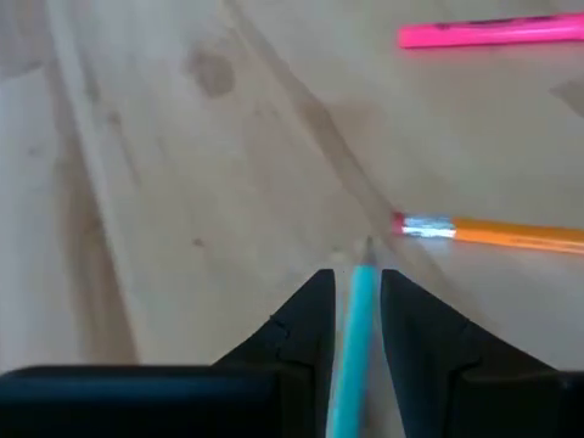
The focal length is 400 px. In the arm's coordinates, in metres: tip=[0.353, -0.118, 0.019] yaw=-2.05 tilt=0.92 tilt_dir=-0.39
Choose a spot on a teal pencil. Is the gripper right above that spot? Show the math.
Teal pencil: at (353, 347)
Spot straight below the gripper: (365, 312)
Gap right in the image ≈ -0.004 m
Gap up in the image ≈ -0.011 m
Image right, in the arm's axes = (cos(yaw), sin(yaw)) = (cos(-2.05), sin(-2.05)) = (-0.461, -0.887)
Image up, in the arm's axes = (-sin(yaw), cos(yaw)) = (0.887, -0.461)
Move = gap right · image right + gap up · image up = -0.004 · (-0.461, -0.887) + (-0.011) · (0.887, -0.461) = (-0.008, 0.009) m
Goal = tip + move = (0.353, -0.118) + (-0.008, 0.009) = (0.345, -0.109) m
Distance to move = √((-0.008)² + 0.009²) = 0.012 m
Lined up (within 0.02 m)? 0.012 < 0.02, so yes
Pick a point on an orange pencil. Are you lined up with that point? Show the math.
Orange pencil: at (543, 237)
Spot straight below the gripper: (365, 312)
Gap right in the image ≈ 0.059 m
Gap up in the image ≈ 0.021 m
Image right, in the arm's axes = (cos(yaw), sin(yaw)) = (cos(-2.05), sin(-2.05)) = (-0.461, -0.887)
Image up, in the arm's axes = (-sin(yaw), cos(yaw)) = (0.887, -0.461)
Move = gap right · image right + gap up · image up = 0.059 · (-0.461, -0.887) + 0.021 · (0.887, -0.461) = (-0.009, -0.062) m
Goal = tip + move = (0.353, -0.118) + (-0.009, -0.062) = (0.344, -0.180) m
Distance to move = √((-0.009)² + (-0.062)²) = 0.063 m
Lined up (within 0.02 m)? 0.063 ≥ 0.02, so no
